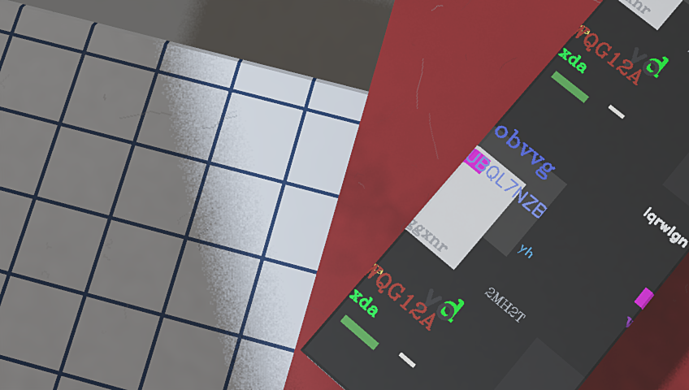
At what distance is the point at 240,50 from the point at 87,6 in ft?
0.712

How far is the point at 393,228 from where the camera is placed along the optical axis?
1.227 feet

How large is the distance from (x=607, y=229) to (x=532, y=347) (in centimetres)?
3.9

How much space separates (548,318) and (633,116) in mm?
63

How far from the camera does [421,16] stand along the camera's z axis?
1.284 ft

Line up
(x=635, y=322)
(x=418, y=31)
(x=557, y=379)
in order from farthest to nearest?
(x=418, y=31)
(x=635, y=322)
(x=557, y=379)

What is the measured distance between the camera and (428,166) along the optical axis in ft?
1.243

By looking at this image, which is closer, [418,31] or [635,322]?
[635,322]

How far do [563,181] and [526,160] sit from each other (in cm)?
1.2

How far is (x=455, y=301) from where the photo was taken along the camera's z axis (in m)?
0.270

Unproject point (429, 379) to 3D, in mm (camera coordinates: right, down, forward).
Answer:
(23, 50, 266)

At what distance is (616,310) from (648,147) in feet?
0.156

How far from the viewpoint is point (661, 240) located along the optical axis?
0.896 ft

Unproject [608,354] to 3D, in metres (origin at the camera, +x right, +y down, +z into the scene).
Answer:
(0.098, 0.059, 0.364)

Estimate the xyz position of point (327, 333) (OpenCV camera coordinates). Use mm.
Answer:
(-5, 38, 269)

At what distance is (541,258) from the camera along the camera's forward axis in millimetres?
272

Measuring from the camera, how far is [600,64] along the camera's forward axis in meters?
0.284

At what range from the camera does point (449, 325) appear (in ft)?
0.882

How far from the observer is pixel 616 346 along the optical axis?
0.364 metres

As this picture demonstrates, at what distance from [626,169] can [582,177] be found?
0.013 metres

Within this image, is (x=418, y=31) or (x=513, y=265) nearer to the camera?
(x=513, y=265)

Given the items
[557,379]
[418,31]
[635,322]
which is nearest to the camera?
[557,379]
